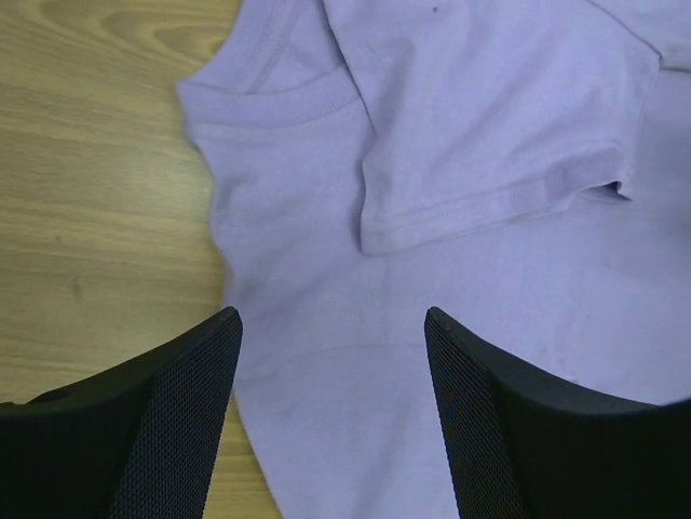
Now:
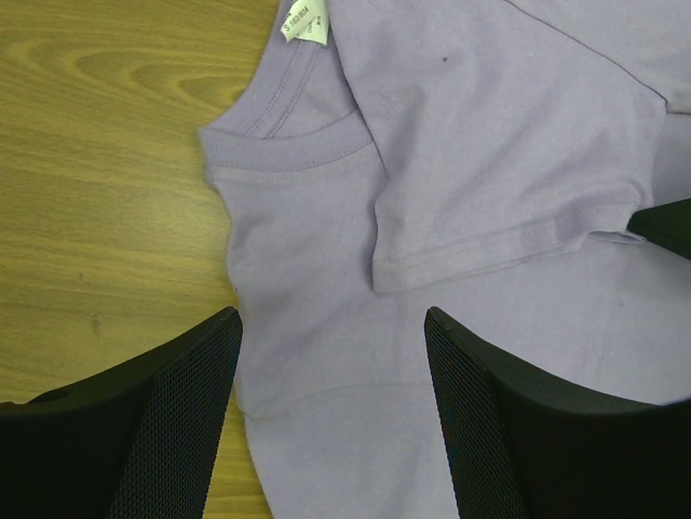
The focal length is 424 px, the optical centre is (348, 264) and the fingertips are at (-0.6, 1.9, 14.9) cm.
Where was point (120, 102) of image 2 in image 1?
[90, 52]
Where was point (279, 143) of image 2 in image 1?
[262, 98]
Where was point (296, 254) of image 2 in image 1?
[282, 215]
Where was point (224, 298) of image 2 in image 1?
[209, 261]
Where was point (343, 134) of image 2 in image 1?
[329, 89]
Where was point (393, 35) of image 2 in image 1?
out of view
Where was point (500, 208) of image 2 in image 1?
[490, 167]
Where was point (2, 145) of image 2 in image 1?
out of view
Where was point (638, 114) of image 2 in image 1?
[631, 69]
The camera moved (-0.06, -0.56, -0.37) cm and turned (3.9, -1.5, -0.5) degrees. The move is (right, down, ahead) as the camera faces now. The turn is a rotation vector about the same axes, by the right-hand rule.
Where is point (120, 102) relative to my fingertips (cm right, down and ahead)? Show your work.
Match in image 1: (90, 52)
Lens distortion: small
Without the rotation = (90, 52) rotated by (-3.9, 1.5, 0.5) degrees = (114, 88)
Shift in y = 88 - 102 = -14 px
Pixels from centre = 88 - 264 = -176 px
Depth = (focal length · move down - pixels from centre · move ahead) / shift = (424 · (-0.56) - (-176) · (-0.37)) / (-14) = (-237.44 - 65.12) / (-14) = -302.56 / (-14) = 21.6 cm
Right of the camera ≈ -11.8 cm
Down from the camera ≈ -8.4 cm
Offset = (right, down, depth) - fingertips = (-11.8, -8.4, 21.6) - (-0.6, 1.9, 14.9) = (-11.2, -10.3, 6.7) cm
Between the fingers? no
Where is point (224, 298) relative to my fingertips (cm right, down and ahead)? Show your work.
Match in image 1: (209, 261)
Lens distortion: small
Without the rotation = (209, 261) rotated by (-3.9, 1.5, 0.5) degrees = (221, 289)
Shift in y = 289 - 298 = -9 px, too small to triangulate
Depth by eye ≈ 22.8 cm
Right of the camera = (x - centre x) · depth / focal length = (224 - 348) · 22.8 / 424 = -6.7 cm
Down from the camera = (y - centre y) · depth / focal length = (298 - 264) · 22.8 / 424 = 1.8 cm
Offset = (right, down, depth) - fingertips = (-6.7, 1.8, 22.8) - (-0.6, 1.9, 14.9) = (-6.1, -0.1, 7.9) cm
Between the fingers? no
